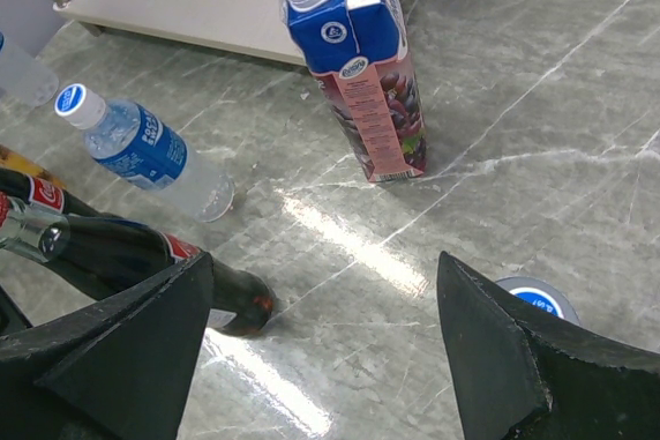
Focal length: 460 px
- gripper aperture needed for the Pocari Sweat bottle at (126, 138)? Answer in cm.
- 5.9 cm.
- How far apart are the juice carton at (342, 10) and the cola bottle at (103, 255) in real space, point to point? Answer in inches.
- 8.2 in.
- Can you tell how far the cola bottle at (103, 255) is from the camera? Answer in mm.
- 276 mm.
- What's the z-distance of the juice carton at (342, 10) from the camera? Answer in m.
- 0.273 m.
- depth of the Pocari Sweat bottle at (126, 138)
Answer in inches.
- 15.0 in.
